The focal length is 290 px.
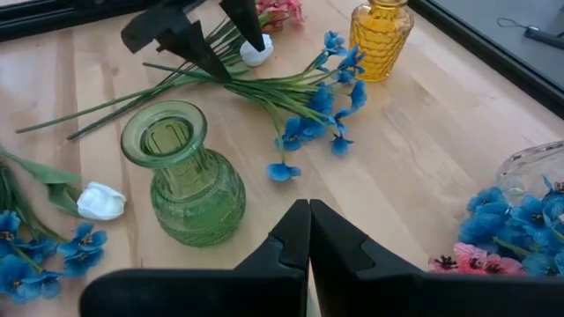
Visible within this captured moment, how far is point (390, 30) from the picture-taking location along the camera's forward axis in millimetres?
322

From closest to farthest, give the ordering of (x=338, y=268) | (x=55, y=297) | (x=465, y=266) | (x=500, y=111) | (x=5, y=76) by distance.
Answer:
(x=338, y=268), (x=465, y=266), (x=55, y=297), (x=500, y=111), (x=5, y=76)

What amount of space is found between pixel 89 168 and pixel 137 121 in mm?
190

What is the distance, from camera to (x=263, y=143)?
32.7 centimetres

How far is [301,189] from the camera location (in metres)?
0.29

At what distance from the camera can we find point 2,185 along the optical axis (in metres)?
0.28

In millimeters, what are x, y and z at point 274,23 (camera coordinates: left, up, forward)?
(14, 211, 437)

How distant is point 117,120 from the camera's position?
13.80 inches

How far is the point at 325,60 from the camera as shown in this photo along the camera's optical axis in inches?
13.80

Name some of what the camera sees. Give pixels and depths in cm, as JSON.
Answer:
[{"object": "white bud", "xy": [256, 54], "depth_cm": 38.6}, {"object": "green vase", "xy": [186, 177], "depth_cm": 18.4}]

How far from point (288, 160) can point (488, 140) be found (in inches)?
9.13

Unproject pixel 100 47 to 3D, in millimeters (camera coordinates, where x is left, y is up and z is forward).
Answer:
(283, 173, 435)

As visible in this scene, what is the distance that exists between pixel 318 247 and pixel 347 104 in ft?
0.98

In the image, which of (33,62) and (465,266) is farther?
(33,62)

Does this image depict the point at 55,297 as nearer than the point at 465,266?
No

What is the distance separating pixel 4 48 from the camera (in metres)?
0.44

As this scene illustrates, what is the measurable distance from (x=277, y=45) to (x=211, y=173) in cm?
30.0

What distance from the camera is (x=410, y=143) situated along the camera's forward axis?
323mm
